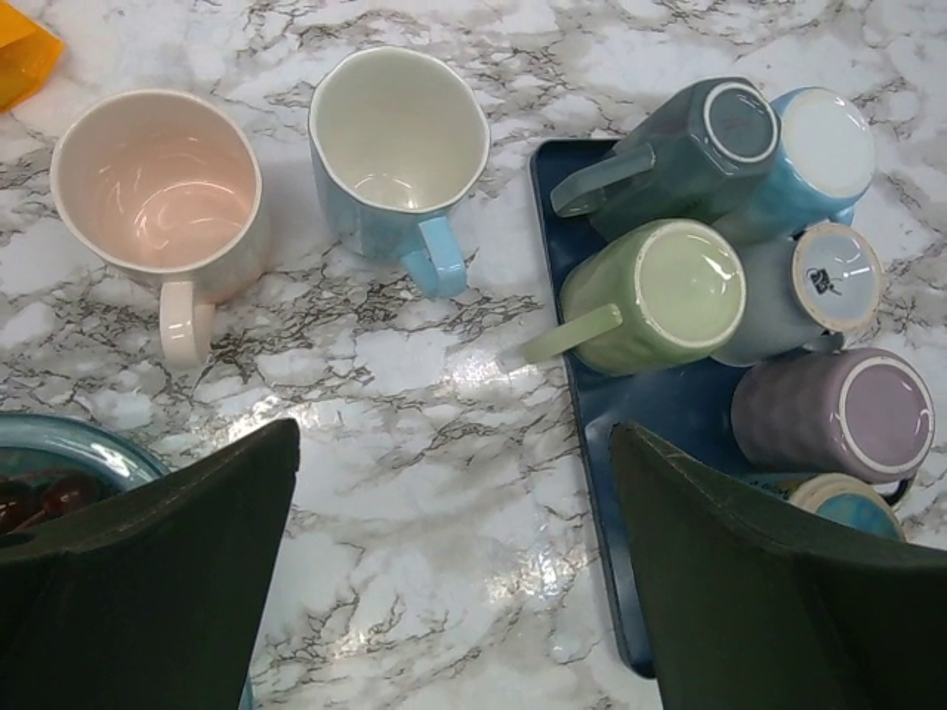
Give the straight-line distance between the light blue mug at (823,169) and the tool tip. No need to be exact. Don't use digits. -> Thirty-three centimetres.
Should the TCP slide left or right to align with the tray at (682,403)? -> Right.
Give the along-axis distance from the fingertip plane to the tray. No need to be exact. Don't use digits. -> Sixteen centimetres.
